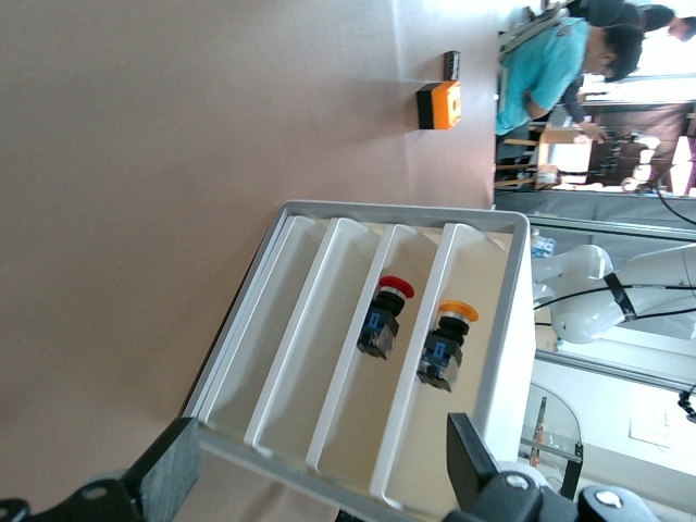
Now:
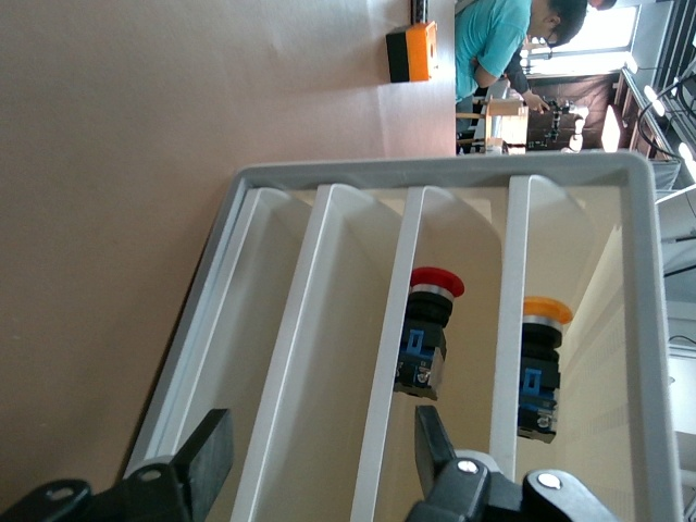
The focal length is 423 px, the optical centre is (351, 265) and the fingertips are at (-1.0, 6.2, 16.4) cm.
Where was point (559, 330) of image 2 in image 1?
[467, 324]
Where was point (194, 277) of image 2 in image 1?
[247, 272]
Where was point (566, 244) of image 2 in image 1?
[489, 270]
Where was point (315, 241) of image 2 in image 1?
[324, 254]
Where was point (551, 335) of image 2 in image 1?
[462, 326]
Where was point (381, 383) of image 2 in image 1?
[349, 342]
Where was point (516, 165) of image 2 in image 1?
[451, 216]
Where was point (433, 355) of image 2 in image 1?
[382, 329]
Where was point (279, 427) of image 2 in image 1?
[288, 370]
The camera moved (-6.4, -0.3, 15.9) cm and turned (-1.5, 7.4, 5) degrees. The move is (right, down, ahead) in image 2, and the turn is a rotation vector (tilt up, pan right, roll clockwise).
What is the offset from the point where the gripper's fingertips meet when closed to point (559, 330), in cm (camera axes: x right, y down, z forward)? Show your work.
Match in image 1: (467, 324)
Lens distortion: small
Without the rotation = (467, 324) rotated by (1.5, -7.4, -5) degrees = (414, 304)
Parallax in x = 414 - 559 = -145 px
Pixels from centre = 414 - 351 = 63 px
Depth = (focal length × move right - pixels from centre × move ahead) / parallax = (423 × (-6.4) - 63 × 15.9) / (-145) = (-2707.2 - 1001.7) / (-145) = -3708.9 / (-145) = 25.6 cm
Right of the camera = (x - centre x) × depth / focal length = (559 - 351) × 25.6 / 423 = 12.6 cm
Down from the camera = (y - centre y) × depth / focal length = (330 - 265) × 25.6 / 423 = 3.9 cm
From the fingertips = (right, down, depth) - fingertips = (12.6, 3.9, 25.6) - (-1.0, 6.2, 16.4) = (13.6, -2.3, 9.2) cm
Between the fingers? no
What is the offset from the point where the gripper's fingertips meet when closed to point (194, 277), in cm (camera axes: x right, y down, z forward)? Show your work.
Match in image 1: (247, 272)
Lens distortion: small
Without the rotation = (247, 272) rotated by (1.5, -7.4, -5) degrees = (188, 273)
Parallax in x = 188 - 194 = -6 px, too small to triangulate
Depth by eye ≈ 31.2 cm
Right of the camera = (x - centre x) × depth / focal length = (194 - 351) × 31.2 / 423 = -11.6 cm
Down from the camera = (y - centre y) × depth / focal length = (277 - 265) × 31.2 / 423 = 0.9 cm
From the fingertips = (right, down, depth) - fingertips = (-11.6, 0.9, 31.2) - (-1.0, 6.2, 16.4) = (-10.6, -5.3, 14.8) cm
Between the fingers? no
